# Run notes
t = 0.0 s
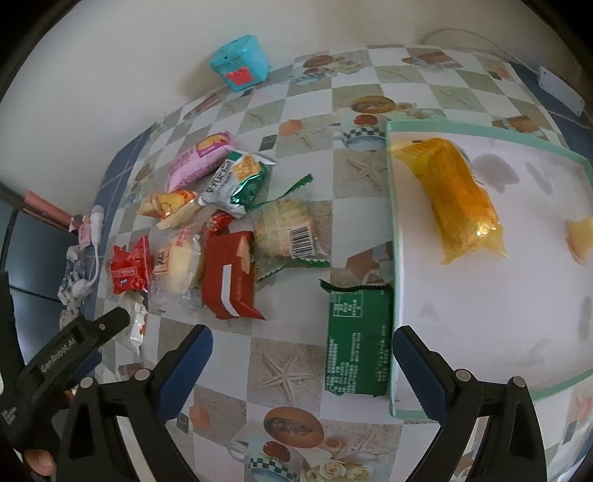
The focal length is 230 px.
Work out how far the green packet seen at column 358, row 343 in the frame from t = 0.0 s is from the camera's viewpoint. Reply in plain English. The depth is 5.3 inches.
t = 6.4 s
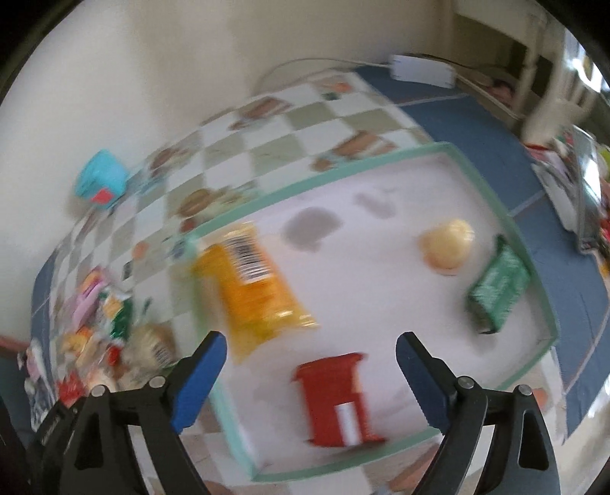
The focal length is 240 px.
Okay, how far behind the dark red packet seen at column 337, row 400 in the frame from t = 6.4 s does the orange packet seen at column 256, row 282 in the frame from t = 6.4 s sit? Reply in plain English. The orange packet seen at column 256, row 282 in the frame from t = 6.4 s is 0.9 inches farther back.
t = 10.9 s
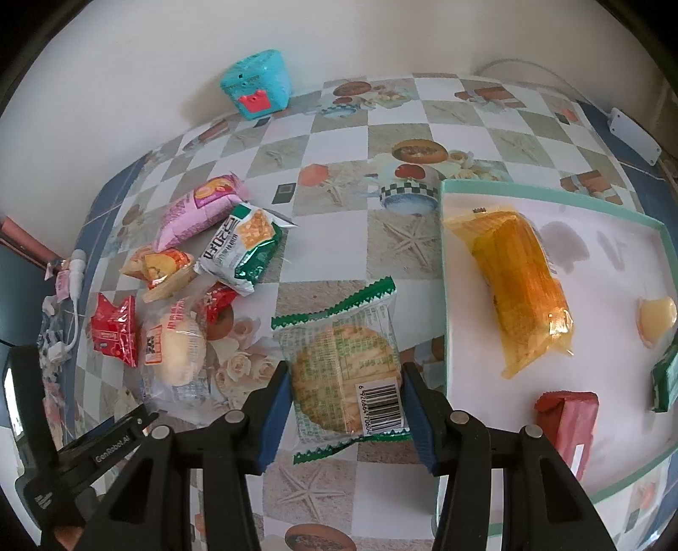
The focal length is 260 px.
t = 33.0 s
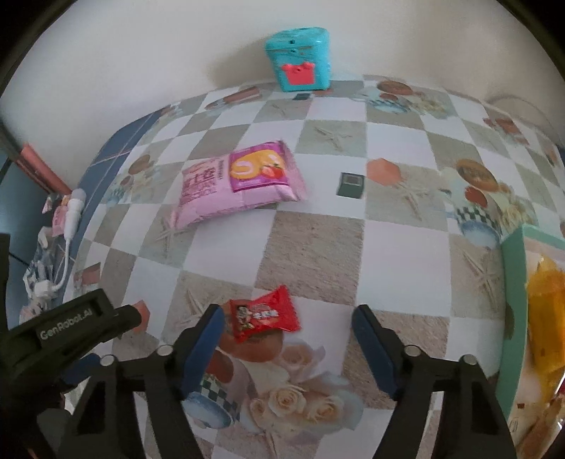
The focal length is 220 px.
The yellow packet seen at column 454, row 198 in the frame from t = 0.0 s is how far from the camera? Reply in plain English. About 4.7 inches.
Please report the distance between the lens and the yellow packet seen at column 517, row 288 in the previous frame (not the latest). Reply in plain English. Looks like 4.6 inches.
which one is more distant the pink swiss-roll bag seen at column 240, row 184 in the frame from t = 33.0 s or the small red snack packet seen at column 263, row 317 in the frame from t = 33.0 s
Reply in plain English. The pink swiss-roll bag is further.
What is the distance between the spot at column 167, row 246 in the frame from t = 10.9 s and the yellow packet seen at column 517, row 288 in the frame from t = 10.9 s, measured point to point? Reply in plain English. Looks like 10.9 inches.
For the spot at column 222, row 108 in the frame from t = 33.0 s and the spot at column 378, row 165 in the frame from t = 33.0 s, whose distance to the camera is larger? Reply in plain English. The spot at column 222, row 108 in the frame from t = 33.0 s is further away.
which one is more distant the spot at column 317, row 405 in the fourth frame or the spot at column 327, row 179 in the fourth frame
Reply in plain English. The farther one is the spot at column 327, row 179 in the fourth frame.
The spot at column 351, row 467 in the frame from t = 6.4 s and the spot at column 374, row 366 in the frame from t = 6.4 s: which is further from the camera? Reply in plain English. Looks like the spot at column 374, row 366 in the frame from t = 6.4 s.
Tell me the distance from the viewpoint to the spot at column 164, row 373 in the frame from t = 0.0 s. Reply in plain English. About 2.5 inches from the camera.
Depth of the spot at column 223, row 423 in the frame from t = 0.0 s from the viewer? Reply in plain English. I'd say 6.7 inches.
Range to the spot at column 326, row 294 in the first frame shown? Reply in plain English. Estimated at 6.9 inches.
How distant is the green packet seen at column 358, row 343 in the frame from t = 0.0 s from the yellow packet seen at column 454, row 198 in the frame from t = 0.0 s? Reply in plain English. It comes to 4.4 inches.
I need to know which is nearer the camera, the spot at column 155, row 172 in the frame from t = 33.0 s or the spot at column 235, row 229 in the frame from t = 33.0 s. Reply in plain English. Looks like the spot at column 235, row 229 in the frame from t = 33.0 s.
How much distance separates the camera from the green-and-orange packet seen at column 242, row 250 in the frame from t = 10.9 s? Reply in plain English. 7.1 inches or so.
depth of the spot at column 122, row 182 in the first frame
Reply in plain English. The depth is 15.4 inches.
